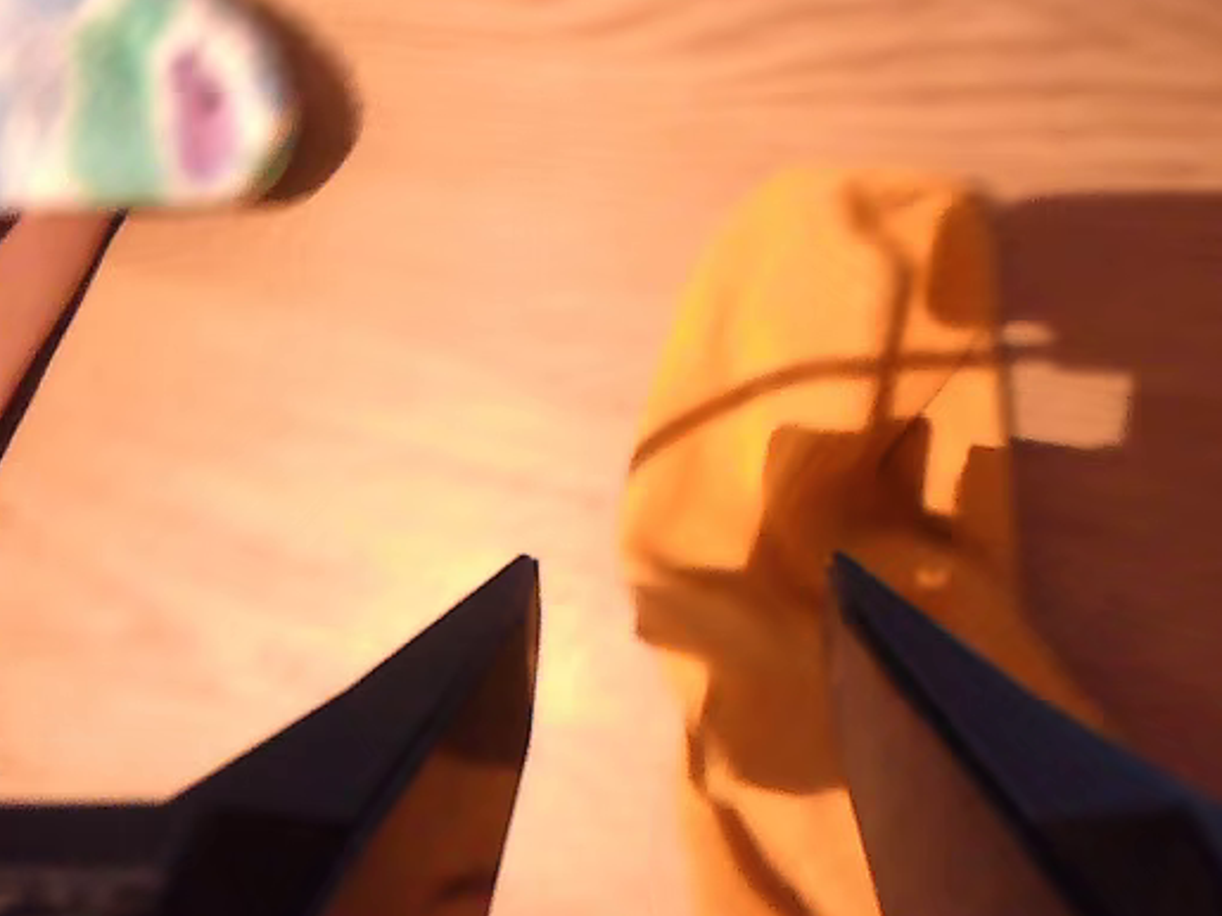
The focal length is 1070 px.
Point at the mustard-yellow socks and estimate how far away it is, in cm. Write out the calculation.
Location: (838, 385)
Opposite edges: (631, 594), (1014, 510)
Span in the image = sqrt((1014 - 631)^2 + (594 - 510)^2) = 392 px
Real span ≈ 8.1 cm
Distance from the camera = focal length * real span / span in the image = 1070 * 8.1 / 392 = 22.1 cm
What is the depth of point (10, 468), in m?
0.259
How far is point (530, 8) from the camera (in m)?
0.261
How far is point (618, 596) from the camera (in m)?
0.240
